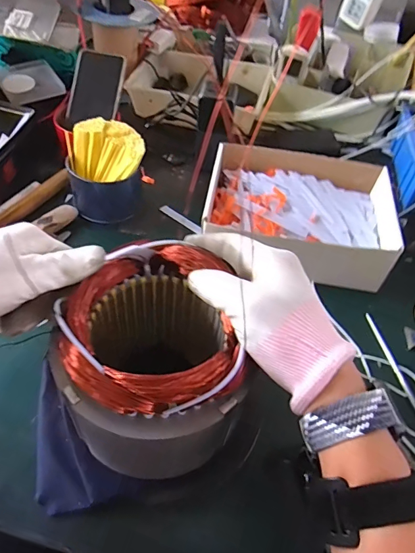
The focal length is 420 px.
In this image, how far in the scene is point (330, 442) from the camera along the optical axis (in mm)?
249

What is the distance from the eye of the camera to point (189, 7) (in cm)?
106.8

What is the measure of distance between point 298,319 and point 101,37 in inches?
29.60

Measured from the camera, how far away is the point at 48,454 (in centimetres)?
38.1

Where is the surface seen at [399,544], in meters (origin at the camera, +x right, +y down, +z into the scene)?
(0.100, 0.140, 0.218)

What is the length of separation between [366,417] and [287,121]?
26.67 inches

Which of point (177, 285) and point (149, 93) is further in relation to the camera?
point (149, 93)

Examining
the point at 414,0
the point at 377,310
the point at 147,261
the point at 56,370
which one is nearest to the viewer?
the point at 56,370

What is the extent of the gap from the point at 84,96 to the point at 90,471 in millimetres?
552

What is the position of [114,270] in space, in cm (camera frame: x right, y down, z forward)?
(-7.1, -0.4, 32.0)

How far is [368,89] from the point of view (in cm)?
79.2

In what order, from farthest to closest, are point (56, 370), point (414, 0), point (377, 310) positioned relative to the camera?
1. point (414, 0)
2. point (377, 310)
3. point (56, 370)

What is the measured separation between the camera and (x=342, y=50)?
0.757 meters

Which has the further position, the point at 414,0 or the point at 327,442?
the point at 414,0

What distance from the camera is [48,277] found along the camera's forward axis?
28.0cm

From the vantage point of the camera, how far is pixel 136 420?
10.97 inches

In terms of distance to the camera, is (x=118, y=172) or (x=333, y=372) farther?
(x=118, y=172)

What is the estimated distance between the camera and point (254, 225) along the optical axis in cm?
54.3

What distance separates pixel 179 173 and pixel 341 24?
45.4 cm

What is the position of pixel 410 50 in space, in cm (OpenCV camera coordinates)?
(37.9, -42.3, 79.2)

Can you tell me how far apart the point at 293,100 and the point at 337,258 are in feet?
1.302

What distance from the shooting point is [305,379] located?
257mm
